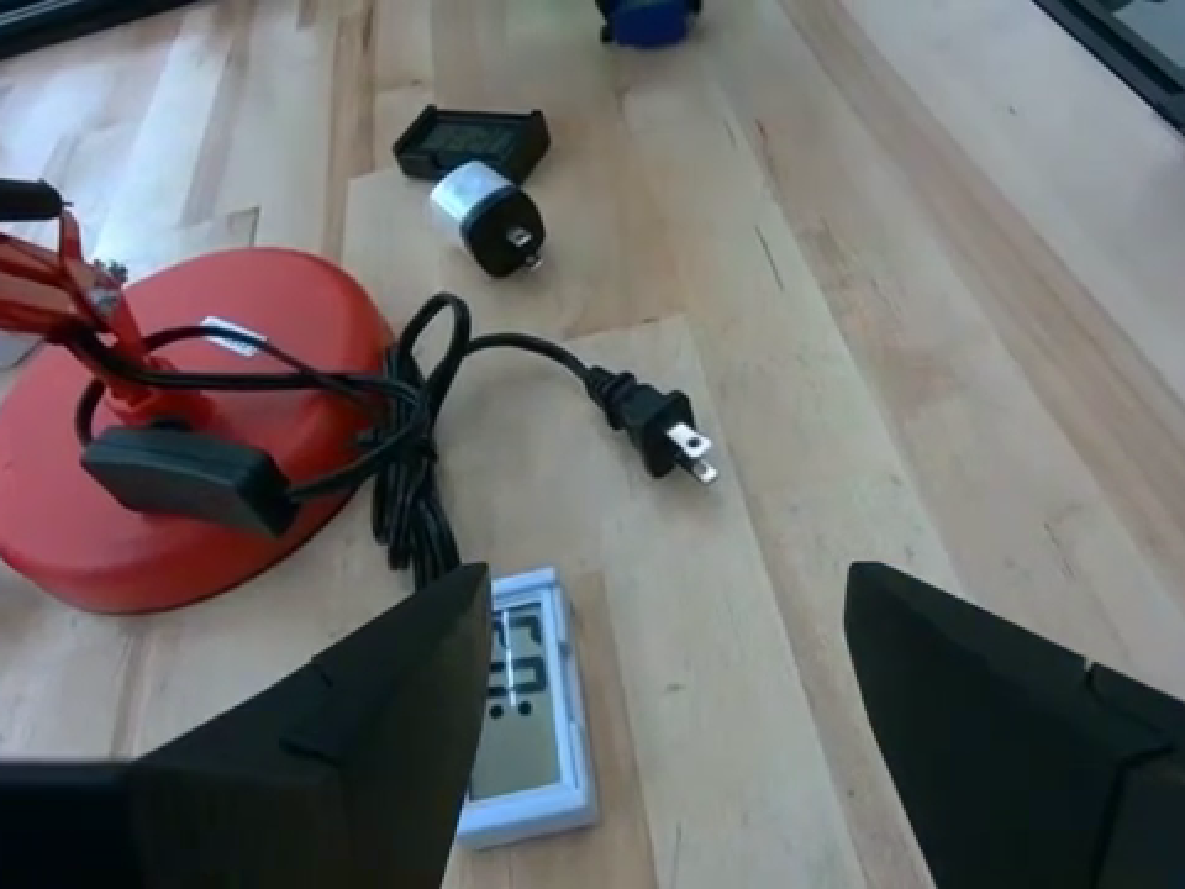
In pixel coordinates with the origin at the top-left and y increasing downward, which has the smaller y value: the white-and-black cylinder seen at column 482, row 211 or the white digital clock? The white-and-black cylinder
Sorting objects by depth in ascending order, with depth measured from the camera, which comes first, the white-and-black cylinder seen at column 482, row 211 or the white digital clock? The white digital clock
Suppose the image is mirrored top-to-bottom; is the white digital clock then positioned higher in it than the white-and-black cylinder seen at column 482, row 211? Yes
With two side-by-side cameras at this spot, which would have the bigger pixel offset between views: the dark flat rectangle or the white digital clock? The white digital clock
